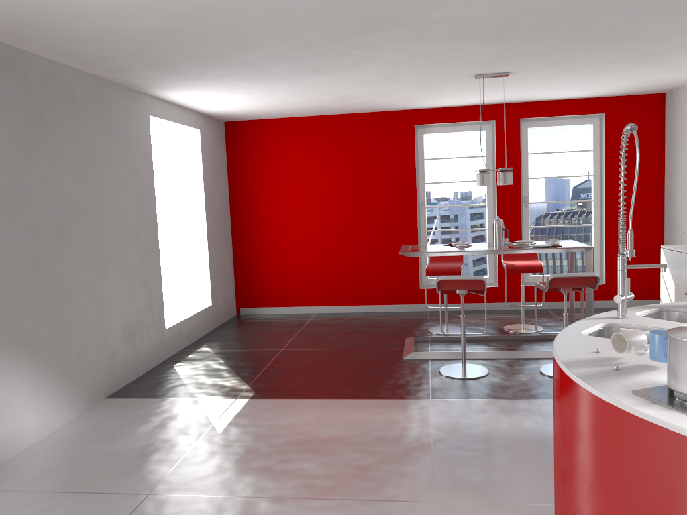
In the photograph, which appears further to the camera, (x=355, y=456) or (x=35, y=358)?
(x=35, y=358)

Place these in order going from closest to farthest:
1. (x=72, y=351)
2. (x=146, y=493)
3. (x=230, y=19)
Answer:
(x=146, y=493)
(x=230, y=19)
(x=72, y=351)

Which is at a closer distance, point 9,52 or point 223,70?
point 9,52

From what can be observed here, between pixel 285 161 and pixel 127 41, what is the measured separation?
401cm

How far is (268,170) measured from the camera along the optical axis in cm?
787

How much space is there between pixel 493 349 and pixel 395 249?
2.35m

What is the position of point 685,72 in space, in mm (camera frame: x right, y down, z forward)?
(3385, -1827, 5881)

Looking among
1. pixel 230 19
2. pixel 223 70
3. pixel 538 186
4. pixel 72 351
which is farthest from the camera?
pixel 538 186

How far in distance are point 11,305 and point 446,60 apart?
3.68m

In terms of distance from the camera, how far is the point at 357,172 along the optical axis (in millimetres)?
7717

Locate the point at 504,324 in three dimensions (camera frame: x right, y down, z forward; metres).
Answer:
(1.84, 0.77, 6.82)

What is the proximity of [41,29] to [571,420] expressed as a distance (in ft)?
11.6

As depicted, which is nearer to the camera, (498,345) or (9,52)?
(9,52)

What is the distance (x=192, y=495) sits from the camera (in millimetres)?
3131

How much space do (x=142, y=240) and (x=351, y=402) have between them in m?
2.52

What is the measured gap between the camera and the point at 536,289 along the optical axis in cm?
505

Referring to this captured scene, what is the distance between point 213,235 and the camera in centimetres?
736

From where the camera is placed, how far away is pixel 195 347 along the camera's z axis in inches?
252

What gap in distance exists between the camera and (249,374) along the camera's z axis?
17.3 ft

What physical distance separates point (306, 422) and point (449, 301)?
4.02 meters

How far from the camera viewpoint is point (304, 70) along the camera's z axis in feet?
16.3

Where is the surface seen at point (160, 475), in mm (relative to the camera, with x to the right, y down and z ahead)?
(-1039, 1242, 3382)

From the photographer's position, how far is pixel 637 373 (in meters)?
2.03
